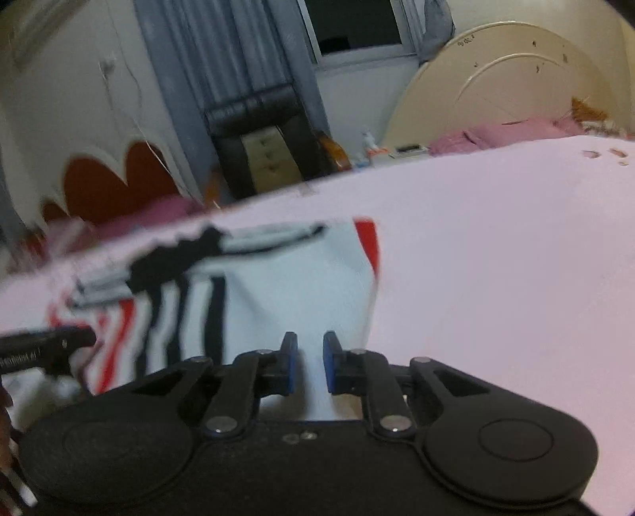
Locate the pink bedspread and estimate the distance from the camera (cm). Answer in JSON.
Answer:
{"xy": [496, 258], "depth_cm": 20.4}

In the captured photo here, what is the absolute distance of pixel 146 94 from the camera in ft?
4.152

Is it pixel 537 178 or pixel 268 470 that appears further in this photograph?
pixel 537 178

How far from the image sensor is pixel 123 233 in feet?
4.725

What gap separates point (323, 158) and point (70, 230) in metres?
1.533

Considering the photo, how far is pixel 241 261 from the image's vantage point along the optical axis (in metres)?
0.295

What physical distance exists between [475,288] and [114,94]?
1966 mm

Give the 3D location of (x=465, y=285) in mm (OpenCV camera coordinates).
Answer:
(111, 11, 193)

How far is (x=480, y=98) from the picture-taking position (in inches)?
46.81

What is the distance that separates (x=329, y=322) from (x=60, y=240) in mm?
1835

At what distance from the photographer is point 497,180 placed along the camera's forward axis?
0.965ft

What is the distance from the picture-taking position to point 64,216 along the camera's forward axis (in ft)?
5.300

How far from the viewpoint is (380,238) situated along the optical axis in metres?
0.262

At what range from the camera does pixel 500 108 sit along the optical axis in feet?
3.938

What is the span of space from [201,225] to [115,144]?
64.30 inches

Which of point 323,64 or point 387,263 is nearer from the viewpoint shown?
point 387,263

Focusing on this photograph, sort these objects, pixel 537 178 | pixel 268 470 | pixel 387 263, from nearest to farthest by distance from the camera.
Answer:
pixel 268 470
pixel 387 263
pixel 537 178

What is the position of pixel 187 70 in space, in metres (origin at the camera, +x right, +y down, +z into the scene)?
(-0.607, -0.982, 1.117)
